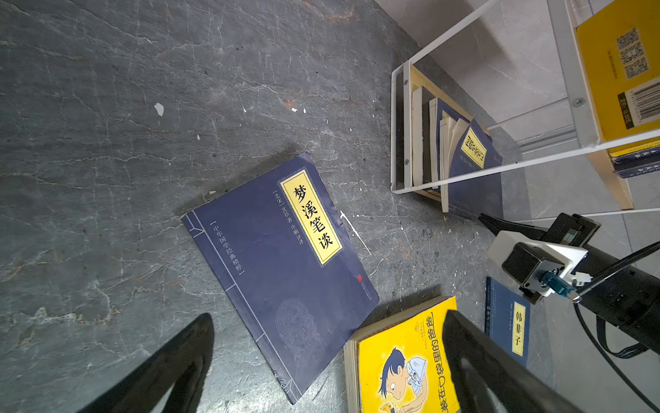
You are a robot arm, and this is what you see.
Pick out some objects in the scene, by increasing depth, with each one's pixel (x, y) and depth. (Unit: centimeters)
- white metal bookshelf: [588, 133], 18.7 cm
- dark blue book: [277, 243], 22.5 cm
- yellow book: [397, 363], 27.9 cm
- dark blue book: [507, 318], 47.4 cm

